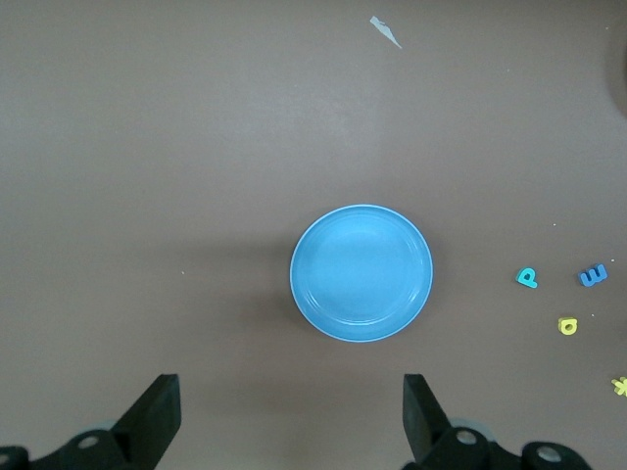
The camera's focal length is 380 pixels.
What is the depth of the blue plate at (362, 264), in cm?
52.5
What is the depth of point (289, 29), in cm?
49.0
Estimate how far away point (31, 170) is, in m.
0.51
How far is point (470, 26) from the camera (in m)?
0.49
